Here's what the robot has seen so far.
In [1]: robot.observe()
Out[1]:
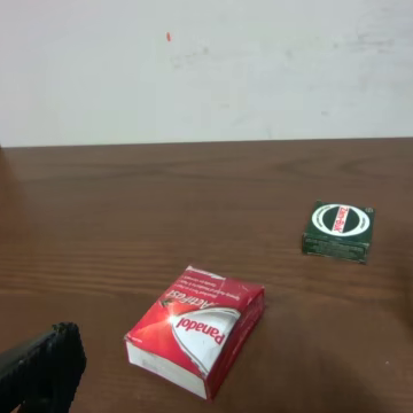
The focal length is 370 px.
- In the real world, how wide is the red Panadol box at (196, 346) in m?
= 0.072
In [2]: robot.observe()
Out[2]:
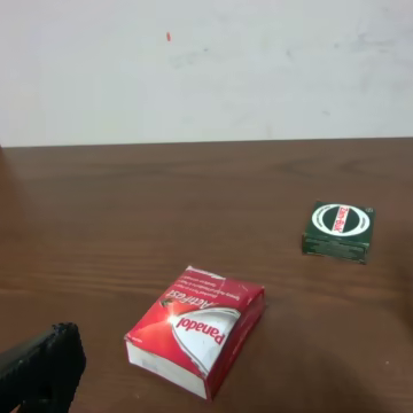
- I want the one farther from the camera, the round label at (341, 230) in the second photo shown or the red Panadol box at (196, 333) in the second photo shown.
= round label
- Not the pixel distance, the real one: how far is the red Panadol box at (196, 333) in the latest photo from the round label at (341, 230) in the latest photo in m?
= 0.172
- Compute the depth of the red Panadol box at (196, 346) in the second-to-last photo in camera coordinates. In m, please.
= 0.247
